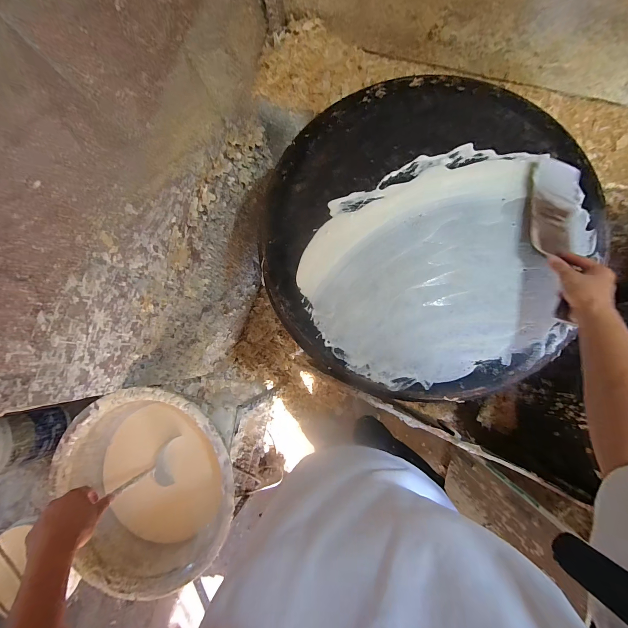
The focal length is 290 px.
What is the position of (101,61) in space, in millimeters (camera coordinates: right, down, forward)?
(-289, -344, 396)

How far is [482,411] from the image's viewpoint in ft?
3.110

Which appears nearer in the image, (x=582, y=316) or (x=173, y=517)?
(x=582, y=316)

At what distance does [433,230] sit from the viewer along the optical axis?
21.39 inches

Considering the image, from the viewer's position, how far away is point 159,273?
0.648 metres

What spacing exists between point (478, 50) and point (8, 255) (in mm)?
936

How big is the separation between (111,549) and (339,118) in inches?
42.38

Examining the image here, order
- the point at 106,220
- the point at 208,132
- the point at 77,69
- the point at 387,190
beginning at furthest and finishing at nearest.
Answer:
the point at 208,132 > the point at 387,190 > the point at 106,220 > the point at 77,69

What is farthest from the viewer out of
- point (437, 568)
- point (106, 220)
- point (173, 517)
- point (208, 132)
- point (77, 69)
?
point (173, 517)

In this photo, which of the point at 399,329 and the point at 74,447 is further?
the point at 74,447

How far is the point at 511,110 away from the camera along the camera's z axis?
0.568 metres

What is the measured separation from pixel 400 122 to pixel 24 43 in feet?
1.824

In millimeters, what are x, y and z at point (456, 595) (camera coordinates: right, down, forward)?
(89, 175, 182)

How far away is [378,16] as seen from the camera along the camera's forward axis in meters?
0.639

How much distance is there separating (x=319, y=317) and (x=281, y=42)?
2.179 ft

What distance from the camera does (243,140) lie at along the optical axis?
0.764 meters

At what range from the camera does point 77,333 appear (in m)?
0.501

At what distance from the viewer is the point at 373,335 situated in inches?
20.81

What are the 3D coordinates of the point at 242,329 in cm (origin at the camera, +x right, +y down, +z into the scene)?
(-29.6, 6.3, 120.5)

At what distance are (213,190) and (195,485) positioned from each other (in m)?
0.722

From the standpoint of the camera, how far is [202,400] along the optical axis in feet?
2.544

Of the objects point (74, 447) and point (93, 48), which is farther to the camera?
point (74, 447)

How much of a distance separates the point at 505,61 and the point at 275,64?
1.693 ft
